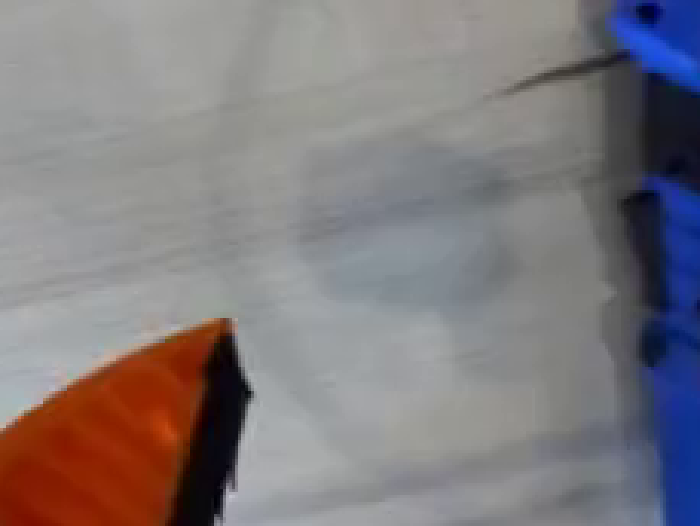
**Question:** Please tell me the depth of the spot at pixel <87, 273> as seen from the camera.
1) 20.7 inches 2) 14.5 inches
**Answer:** 2

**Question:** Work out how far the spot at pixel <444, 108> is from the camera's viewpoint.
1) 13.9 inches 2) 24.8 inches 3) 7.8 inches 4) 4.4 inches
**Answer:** 1

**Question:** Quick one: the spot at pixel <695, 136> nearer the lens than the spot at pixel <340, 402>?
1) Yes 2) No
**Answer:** 1

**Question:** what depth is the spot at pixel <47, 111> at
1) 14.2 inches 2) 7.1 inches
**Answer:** 1

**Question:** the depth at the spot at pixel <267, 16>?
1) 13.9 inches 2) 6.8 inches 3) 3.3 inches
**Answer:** 1

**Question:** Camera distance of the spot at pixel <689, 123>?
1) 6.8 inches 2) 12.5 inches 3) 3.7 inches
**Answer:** 2

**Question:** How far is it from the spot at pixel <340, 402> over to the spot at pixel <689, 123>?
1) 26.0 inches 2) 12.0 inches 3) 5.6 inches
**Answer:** 3

